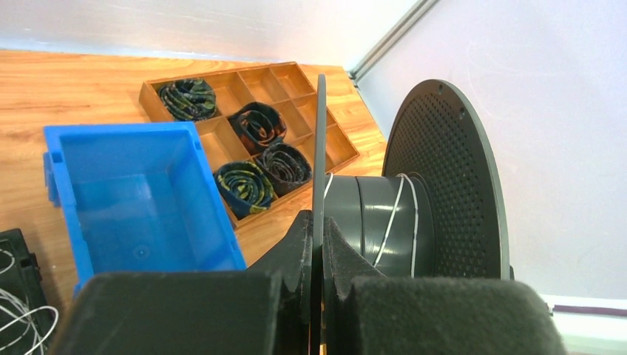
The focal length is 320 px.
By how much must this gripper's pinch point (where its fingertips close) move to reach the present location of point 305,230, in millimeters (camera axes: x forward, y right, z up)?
(-30, -4, 0)

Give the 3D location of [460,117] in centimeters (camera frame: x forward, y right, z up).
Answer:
(14.3, 6.3, 2.8)

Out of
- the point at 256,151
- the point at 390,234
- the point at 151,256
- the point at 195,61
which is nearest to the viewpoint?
the point at 390,234

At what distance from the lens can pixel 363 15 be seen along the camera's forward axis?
0.757 meters

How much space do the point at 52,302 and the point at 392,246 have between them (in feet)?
1.256

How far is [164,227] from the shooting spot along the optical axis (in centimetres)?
43.9

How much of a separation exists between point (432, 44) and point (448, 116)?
77.9 cm

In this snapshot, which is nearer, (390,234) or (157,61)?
(390,234)

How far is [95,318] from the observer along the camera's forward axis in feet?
0.101

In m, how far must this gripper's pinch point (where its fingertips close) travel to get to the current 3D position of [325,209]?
0.020

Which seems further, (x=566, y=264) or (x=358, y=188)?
(x=566, y=264)

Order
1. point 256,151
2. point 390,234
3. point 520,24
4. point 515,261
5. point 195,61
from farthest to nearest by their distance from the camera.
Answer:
1. point 515,261
2. point 520,24
3. point 195,61
4. point 256,151
5. point 390,234

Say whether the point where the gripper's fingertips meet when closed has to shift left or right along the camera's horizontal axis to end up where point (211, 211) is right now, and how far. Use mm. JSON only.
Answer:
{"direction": "left", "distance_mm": 131}

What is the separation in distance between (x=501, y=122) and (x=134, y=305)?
862 millimetres

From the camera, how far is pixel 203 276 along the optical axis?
3.4 centimetres

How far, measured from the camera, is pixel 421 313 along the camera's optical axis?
1.25 inches

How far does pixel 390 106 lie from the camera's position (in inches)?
37.19

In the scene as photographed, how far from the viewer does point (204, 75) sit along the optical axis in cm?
54.7

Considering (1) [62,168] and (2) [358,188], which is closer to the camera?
(2) [358,188]

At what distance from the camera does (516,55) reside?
70.2 cm

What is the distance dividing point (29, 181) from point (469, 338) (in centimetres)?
49.9

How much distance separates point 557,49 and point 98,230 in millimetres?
876

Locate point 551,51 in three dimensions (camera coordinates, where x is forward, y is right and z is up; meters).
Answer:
(0.659, 0.486, 0.270)

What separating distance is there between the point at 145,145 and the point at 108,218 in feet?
0.352

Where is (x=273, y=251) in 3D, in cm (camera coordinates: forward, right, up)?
(9.6, -1.4, -2.1)

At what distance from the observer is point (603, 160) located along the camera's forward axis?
637mm

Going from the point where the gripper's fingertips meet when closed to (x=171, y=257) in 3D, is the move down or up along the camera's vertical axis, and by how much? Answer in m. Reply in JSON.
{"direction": "down", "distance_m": 0.085}
